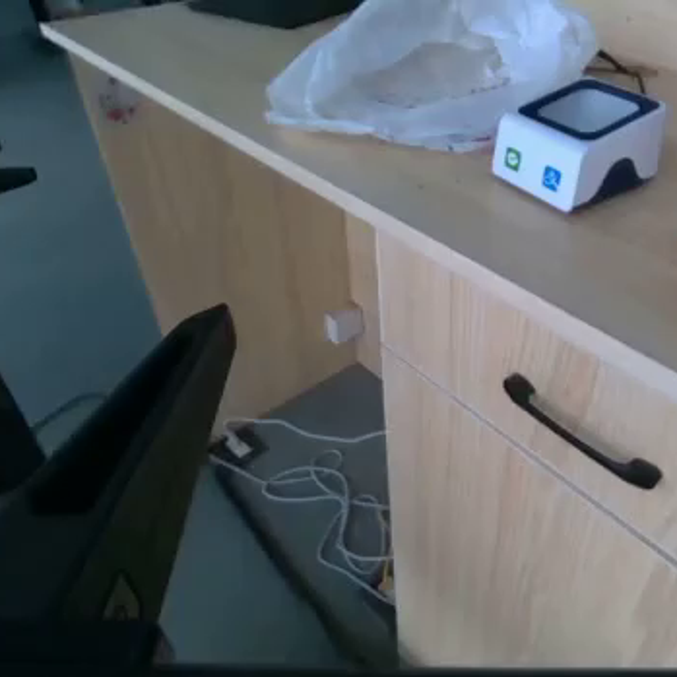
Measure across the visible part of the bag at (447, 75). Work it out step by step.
True span ≈ 31.8 cm
Edge pixels: (280, 75), (580, 75)
Apparent span = 580 - 280 = 300 px
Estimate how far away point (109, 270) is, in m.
2.156
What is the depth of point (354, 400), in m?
1.717
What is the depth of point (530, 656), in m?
0.742
